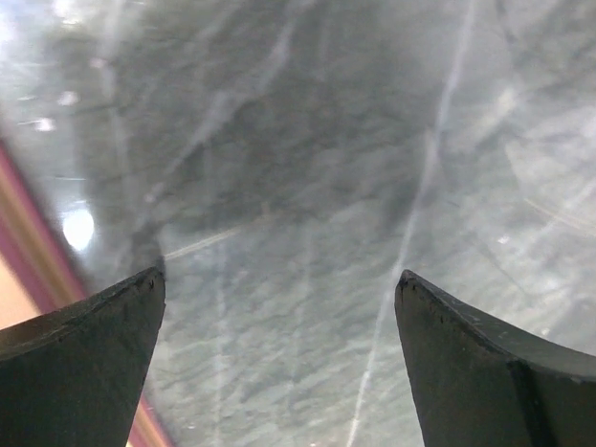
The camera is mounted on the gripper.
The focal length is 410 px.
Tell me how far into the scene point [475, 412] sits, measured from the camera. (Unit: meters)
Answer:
0.081 meters
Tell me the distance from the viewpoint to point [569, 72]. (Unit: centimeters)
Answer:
14.5 centimeters
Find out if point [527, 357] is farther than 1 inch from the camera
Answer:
yes
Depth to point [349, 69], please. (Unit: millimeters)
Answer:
127 millimeters
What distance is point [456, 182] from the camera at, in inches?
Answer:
6.3 inches
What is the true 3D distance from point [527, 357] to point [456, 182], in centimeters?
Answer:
9.7 centimeters
